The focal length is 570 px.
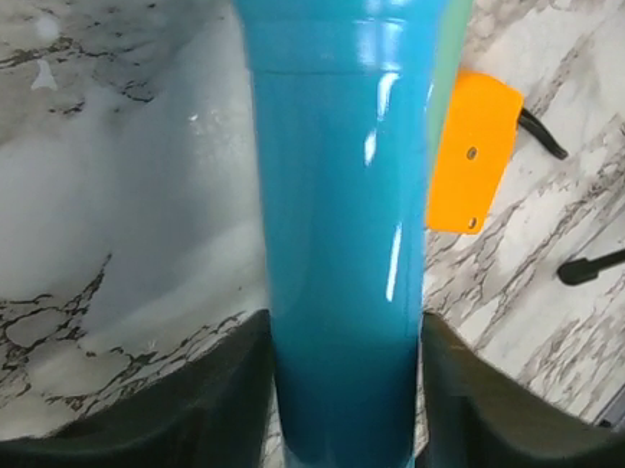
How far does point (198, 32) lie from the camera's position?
13.6cm

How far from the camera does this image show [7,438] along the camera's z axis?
14.5cm

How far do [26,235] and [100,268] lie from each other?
1.9 cm

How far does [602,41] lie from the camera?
0.865 ft

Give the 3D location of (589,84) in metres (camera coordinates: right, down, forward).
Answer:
(0.139, -0.075, 0.271)

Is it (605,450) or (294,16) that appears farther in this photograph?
(294,16)

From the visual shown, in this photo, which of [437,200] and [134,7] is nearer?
[134,7]

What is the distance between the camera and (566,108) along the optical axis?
0.871ft

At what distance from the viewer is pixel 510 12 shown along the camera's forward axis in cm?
20.8

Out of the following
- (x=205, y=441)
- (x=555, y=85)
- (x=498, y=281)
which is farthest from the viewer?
(x=498, y=281)

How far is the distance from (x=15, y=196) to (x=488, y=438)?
0.107 m

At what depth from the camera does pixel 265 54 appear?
0.096 meters

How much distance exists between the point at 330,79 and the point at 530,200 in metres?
0.213

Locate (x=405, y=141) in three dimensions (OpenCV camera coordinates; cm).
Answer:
(1.7, -1.6, 10.1)

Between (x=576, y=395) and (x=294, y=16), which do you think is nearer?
(x=294, y=16)

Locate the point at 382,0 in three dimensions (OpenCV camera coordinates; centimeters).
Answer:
(1.1, -3.6, 8.8)

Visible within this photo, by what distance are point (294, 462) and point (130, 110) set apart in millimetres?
89

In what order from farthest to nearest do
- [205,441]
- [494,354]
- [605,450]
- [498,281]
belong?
[494,354] → [498,281] → [205,441] → [605,450]

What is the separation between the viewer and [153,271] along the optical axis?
15.3 centimetres

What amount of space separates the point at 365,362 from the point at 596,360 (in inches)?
17.77

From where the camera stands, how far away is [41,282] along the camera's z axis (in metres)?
0.135

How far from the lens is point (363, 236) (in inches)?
4.08
